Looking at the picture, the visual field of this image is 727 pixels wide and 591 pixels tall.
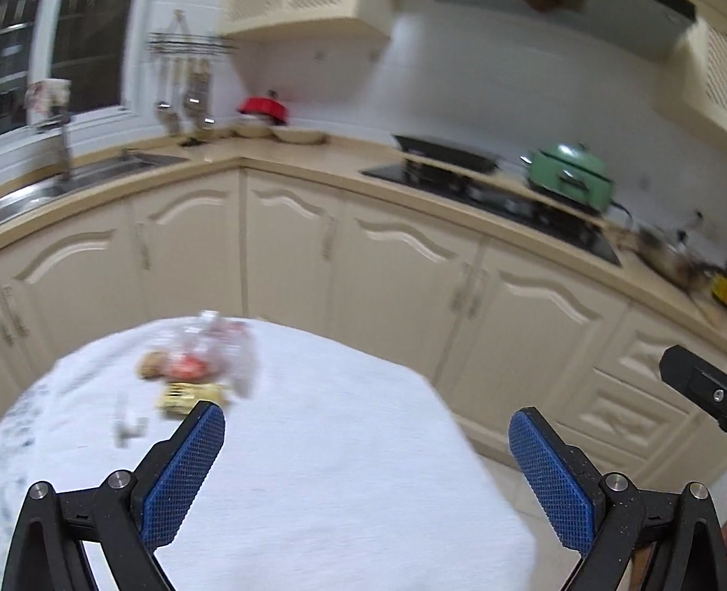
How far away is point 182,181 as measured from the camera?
2.858 ft

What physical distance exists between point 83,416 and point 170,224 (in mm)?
768

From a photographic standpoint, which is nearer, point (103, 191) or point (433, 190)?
point (103, 191)

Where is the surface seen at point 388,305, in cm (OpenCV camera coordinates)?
(7.4, 2.8, 103.4)

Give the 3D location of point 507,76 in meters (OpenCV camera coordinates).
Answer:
(0.541, -0.840, 1.062)

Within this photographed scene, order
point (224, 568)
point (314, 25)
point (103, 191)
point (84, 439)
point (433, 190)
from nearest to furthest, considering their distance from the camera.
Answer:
point (224, 568) < point (84, 439) < point (103, 191) < point (433, 190) < point (314, 25)

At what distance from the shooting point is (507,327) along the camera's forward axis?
2.889 ft

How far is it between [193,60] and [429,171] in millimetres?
1176

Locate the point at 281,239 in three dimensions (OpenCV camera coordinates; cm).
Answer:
(-27.0, -18.6, 112.8)

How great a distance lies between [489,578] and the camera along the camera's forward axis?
189mm

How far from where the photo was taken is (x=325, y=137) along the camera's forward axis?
4.894 ft

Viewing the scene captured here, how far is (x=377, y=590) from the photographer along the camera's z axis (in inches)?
7.09

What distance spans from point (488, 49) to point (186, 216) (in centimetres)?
123.6

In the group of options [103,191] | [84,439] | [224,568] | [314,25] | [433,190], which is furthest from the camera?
[314,25]

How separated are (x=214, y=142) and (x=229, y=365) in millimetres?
1260

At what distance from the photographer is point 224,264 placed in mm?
1163

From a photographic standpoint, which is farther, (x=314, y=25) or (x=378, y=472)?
(x=314, y=25)

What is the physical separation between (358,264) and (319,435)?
0.758m

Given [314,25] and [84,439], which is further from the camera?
[314,25]

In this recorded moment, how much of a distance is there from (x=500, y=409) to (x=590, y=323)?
1.302 ft

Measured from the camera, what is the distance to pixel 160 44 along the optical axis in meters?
0.985

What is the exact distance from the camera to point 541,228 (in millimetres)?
823

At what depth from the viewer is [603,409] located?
81.2cm
